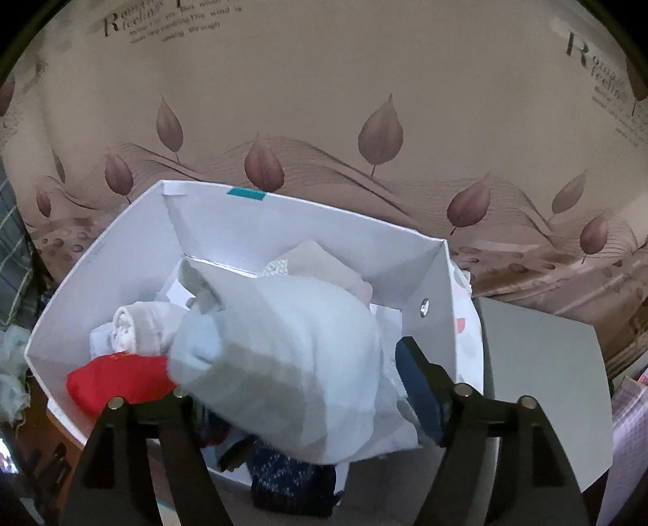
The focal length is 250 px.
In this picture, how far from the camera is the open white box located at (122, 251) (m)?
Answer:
Looks like 0.185 m.
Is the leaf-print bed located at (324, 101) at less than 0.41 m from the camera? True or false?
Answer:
True.
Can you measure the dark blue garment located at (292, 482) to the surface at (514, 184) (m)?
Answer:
They're about 0.386 m apart.
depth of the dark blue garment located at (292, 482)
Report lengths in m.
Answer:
Roughly 0.106 m from the viewpoint.
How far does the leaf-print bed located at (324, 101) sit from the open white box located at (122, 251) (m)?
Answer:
About 0.266 m, straight-line.
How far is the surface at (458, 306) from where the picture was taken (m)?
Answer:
Close to 0.293 m.
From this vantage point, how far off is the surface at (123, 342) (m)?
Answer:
0.131 m.
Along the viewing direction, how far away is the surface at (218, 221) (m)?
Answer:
0.239 m, roughly.
